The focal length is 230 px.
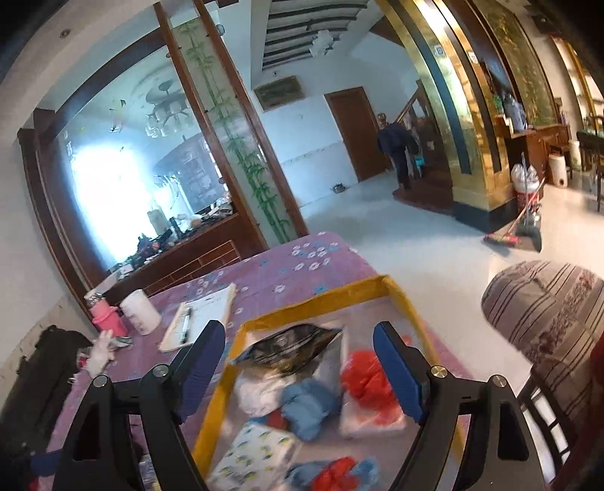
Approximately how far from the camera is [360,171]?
4.453m

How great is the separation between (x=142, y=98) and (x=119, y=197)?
4.825ft

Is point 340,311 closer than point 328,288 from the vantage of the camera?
Yes

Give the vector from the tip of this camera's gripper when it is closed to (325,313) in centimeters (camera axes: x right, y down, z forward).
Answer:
(3.8, 3.7, 18.9)

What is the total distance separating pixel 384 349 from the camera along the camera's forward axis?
96 millimetres

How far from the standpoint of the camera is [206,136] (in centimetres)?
101.0

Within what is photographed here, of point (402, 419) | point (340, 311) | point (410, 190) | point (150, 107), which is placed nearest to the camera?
point (402, 419)

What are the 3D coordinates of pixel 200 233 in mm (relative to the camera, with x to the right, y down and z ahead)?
(-521, -150, 1164)

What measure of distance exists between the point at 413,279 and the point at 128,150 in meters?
2.128

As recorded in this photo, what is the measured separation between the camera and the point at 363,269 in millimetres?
416

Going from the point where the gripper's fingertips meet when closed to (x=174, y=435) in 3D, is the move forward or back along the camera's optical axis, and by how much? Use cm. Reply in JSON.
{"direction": "back", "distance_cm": 8.5}

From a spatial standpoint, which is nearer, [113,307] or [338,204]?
[113,307]

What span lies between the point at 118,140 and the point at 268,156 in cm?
110.9

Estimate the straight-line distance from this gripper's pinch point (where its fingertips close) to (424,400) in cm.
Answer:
8.2

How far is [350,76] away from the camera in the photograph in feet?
11.969

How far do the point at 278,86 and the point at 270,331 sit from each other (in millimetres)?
4753

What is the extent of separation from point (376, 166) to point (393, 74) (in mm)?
2422

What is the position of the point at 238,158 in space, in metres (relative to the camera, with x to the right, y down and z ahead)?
(-0.339, -0.584, 1.193)

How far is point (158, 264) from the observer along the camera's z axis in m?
1.137

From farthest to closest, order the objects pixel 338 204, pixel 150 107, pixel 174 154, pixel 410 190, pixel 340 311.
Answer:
pixel 338 204 → pixel 410 190 → pixel 150 107 → pixel 174 154 → pixel 340 311

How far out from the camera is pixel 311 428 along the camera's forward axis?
164mm

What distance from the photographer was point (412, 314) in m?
0.208

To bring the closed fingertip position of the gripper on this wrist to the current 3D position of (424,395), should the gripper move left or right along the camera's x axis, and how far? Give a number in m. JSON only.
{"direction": "right", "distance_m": 0.042}

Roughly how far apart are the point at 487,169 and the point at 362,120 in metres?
3.635

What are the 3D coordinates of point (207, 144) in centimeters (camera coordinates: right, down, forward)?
(-48.0, -62.1, 105.3)

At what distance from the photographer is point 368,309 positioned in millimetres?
297

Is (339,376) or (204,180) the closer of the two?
(339,376)
